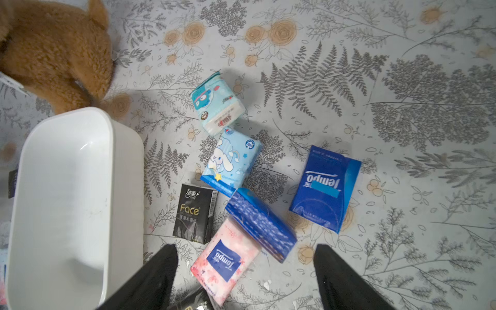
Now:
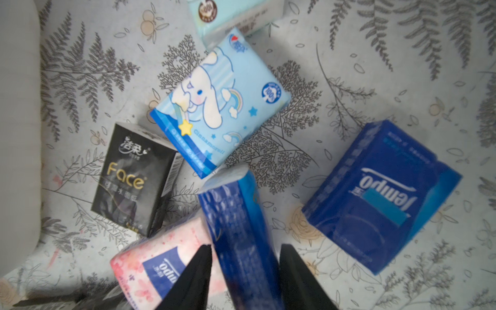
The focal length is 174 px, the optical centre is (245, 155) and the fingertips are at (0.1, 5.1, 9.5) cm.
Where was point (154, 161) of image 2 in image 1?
[202, 197]
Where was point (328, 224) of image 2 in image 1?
[298, 207]
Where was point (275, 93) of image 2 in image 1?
[251, 143]
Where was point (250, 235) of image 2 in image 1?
[255, 210]
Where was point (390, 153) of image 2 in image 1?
[317, 160]
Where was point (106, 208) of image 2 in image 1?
[181, 231]
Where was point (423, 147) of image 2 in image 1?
[333, 152]
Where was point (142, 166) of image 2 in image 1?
[197, 201]
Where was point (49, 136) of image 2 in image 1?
[147, 202]
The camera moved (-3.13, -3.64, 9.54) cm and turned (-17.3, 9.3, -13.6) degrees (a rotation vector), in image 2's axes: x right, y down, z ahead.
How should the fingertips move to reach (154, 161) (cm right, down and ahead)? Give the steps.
Same point in image 1: (202, 197)
Lens distortion: small, but non-square pixels can throw off triangulation
Depth ≈ 11.5 cm
Right of the camera = (x - centre x) * depth / focal length = (154 - 245) * 11.5 / 174 = -6.0 cm
Down from the camera = (y - centre y) * depth / focal length = (161 - 155) * 11.5 / 174 = 0.4 cm
From the fingertips = (right, down, depth) - fingertips = (-6.0, 0.4, 11.5) - (0.1, 5.1, 9.5) = (-6.1, -4.7, 2.0) cm
If I closed now, would that point be between the fingertips? no
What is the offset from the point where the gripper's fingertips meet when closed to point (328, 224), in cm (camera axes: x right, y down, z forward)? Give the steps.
Same point in image 1: (298, 207)
Lens distortion: small
With the camera's turn undone = (298, 207) rotated by (17.3, -9.3, 13.6) degrees = (260, 159)
Disparity in x = 260 - 328 = -68 px
Pixels from centre = 260 - 245 = 15 px
Depth = (focal length * move right - pixels from centre * move ahead) / disparity = (174 * (-3.13) - 15 * 9.54) / (-68) = (-544.62 - 143.1) / (-68) = -687.72 / (-68) = 10.1 cm
Right of the camera ≈ 4.8 cm
Down from the camera ≈ 3.8 cm
From the fingertips = (right, down, depth) - fingertips = (4.8, 3.8, 10.1) - (0.1, 5.1, 9.5) = (4.7, -1.3, 0.6) cm
If I closed now, would that point be between the fingertips? maybe
